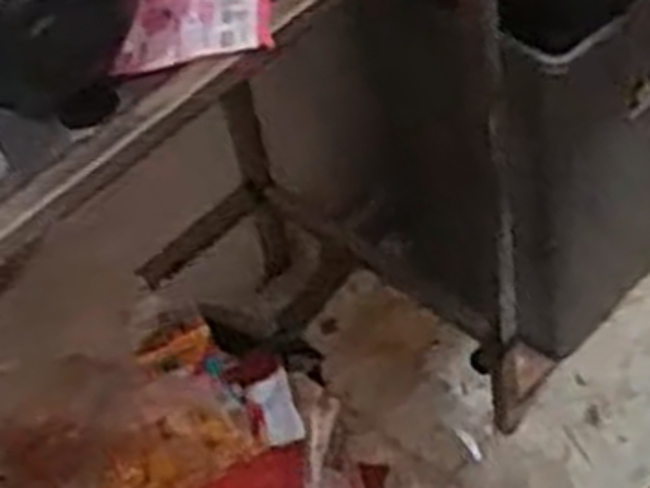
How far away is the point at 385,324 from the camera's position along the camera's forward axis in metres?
1.66

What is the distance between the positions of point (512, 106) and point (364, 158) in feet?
0.62

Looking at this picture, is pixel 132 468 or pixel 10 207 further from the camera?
pixel 132 468

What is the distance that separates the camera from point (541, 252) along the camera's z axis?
153.0cm

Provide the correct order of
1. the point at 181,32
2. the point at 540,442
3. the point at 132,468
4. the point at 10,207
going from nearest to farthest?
the point at 10,207, the point at 181,32, the point at 132,468, the point at 540,442

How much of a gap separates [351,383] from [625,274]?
1.227ft

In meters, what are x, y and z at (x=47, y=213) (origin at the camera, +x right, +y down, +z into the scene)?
(-0.159, -0.018, 0.791)

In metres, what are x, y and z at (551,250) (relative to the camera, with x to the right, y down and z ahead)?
(0.261, 0.008, 1.530)

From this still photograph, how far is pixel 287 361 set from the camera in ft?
3.81

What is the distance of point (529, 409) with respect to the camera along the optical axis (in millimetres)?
1465

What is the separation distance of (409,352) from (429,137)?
1.041ft

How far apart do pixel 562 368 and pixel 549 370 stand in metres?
0.01

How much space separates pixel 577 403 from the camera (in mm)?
1465

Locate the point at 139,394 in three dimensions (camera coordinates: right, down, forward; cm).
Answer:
(-15.0, 12.3, 112.4)

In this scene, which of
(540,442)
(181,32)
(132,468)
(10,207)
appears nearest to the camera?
(10,207)

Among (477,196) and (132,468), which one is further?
(477,196)

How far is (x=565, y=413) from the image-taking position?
146.0cm

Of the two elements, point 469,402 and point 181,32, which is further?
point 469,402

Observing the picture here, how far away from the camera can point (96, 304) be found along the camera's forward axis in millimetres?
1245

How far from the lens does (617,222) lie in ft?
4.99

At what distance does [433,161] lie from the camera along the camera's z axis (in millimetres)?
1512

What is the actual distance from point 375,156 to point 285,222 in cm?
14.0

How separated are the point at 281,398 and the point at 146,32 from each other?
0.41 metres
